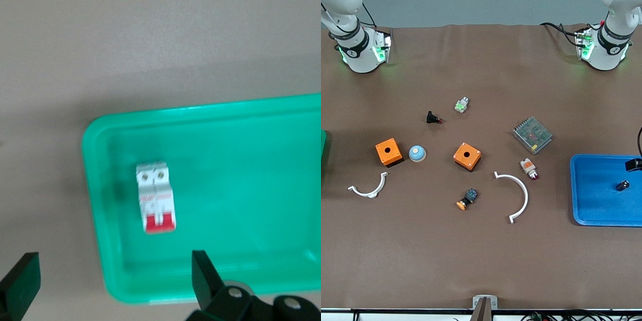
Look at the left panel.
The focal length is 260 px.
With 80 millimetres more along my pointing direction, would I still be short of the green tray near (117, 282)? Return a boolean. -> true
